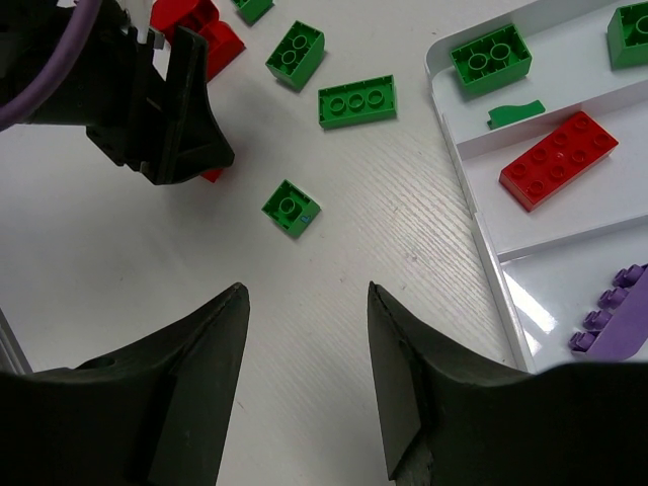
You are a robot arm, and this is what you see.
### If a laser dot intended for the square green brick near (629, 24) fell on the small green brick near (289, 208), would the dot be off to the left or right of where it should be?
left

### If the square green brick near (629, 24) were dragged vertically to the bottom of the photo, would the bottom-left quarter contain it?
no

